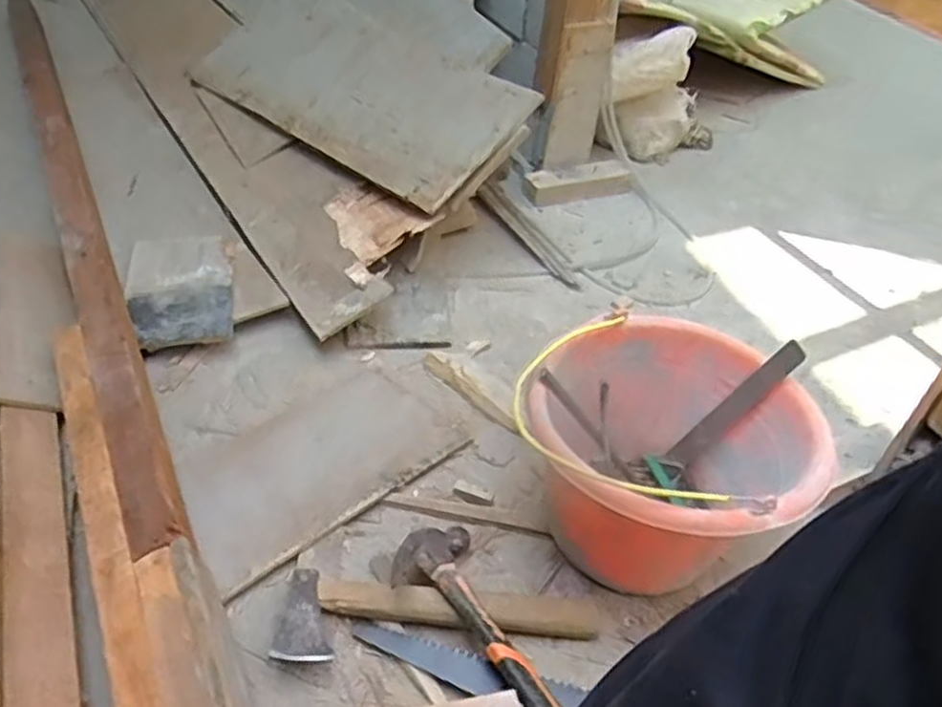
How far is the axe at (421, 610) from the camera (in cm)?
75.1
